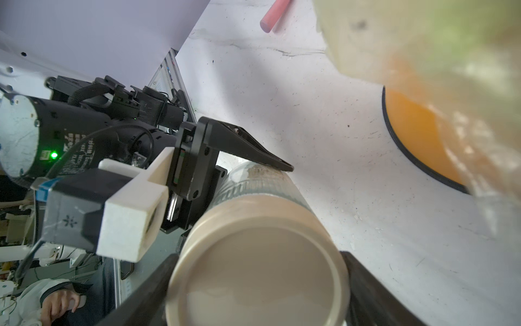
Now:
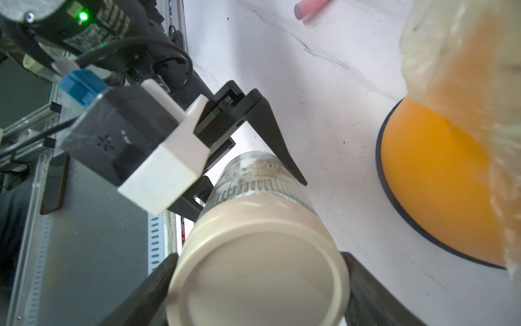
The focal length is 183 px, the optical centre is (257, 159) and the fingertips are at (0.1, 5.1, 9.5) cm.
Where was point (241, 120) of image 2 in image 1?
[205, 150]
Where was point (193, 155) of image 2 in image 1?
[145, 197]
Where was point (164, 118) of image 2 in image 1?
[116, 181]
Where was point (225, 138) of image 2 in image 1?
[204, 169]
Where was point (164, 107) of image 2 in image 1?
[119, 174]
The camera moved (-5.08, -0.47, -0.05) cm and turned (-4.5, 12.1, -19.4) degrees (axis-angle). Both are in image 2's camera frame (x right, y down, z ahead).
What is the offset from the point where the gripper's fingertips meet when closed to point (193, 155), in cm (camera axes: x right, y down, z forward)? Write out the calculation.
Same point in image 1: (145, 197)
Lens distortion: small
Corrected for the turn = (145, 197) rotated by (4.5, -12.1, 19.4) degrees = (79, 135)
Parallax in x = 79 - 193 = -114 px
Pixels from centre = 79 - 257 = -178 px
Depth = (focal length * move right - pixels from centre * move ahead) / parallax = (183 * (-5.08) - (-178) * (-0.05)) / (-114) = (-929.64 - 8.9) / (-114) = -938.54 / (-114) = 8.2 cm
Right of the camera = (x - centre x) * depth / focal length = (193 - 257) * 8.2 / 183 = -2.9 cm
Down from the camera = (y - centre y) * depth / focal length = (155 - 159) * 8.2 / 183 = -0.2 cm
From the fingertips = (right, down, depth) - fingertips = (-2.9, -0.2, 8.2) - (0.1, 5.1, 9.5) = (-3.0, -5.3, -1.3) cm
Would closing now pinch that exact spot? no
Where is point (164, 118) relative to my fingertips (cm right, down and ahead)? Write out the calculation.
Same point in image 1: (116, 181)
Lens distortion: small
Corrected for the turn = (116, 181) rotated by (4.5, -12.1, 19.4) degrees = (44, 104)
Parallax in x = 44 - 164 = -120 px
Pixels from centre = 44 - 257 = -213 px
Depth = (focal length * move right - pixels from centre * move ahead) / parallax = (183 * (-5.08) - (-213) * (-0.05)) / (-120) = (-929.64 - 10.65) / (-120) = -940.29 / (-120) = 7.8 cm
Right of the camera ≈ -4.0 cm
Down from the camera ≈ -1.6 cm
From the fingertips = (right, down, depth) - fingertips = (-4.0, -1.6, 7.8) - (0.1, 5.1, 9.5) = (-4.1, -6.7, -1.7) cm
Would closing now pinch that exact spot? no
